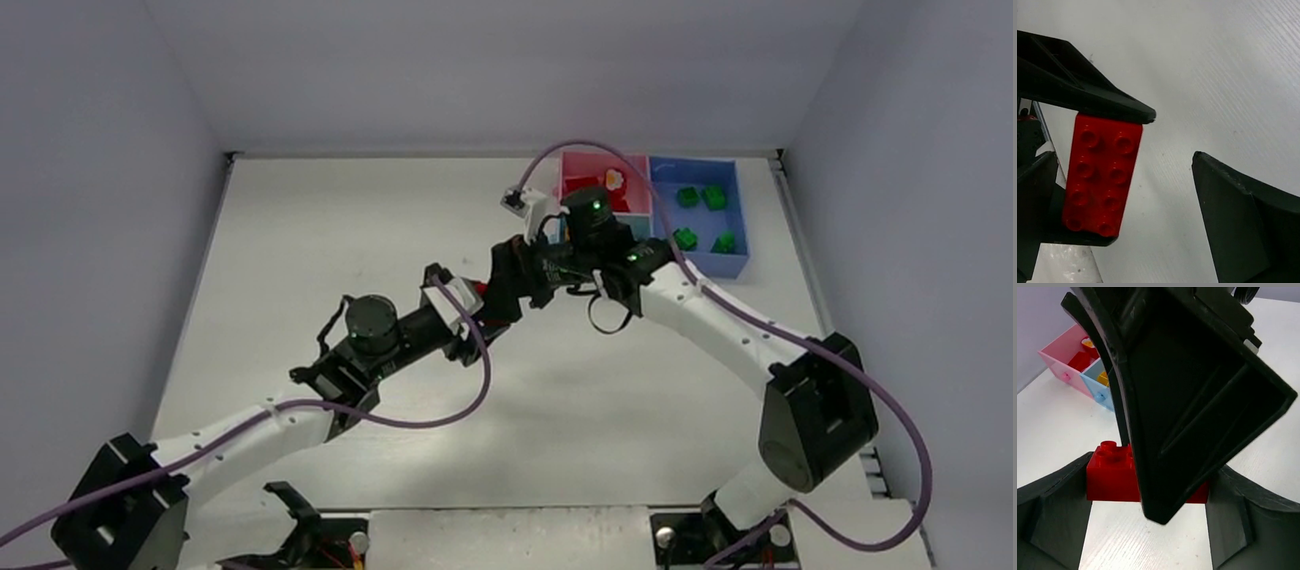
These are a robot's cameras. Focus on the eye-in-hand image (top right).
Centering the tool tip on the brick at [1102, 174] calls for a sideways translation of 10mm left.
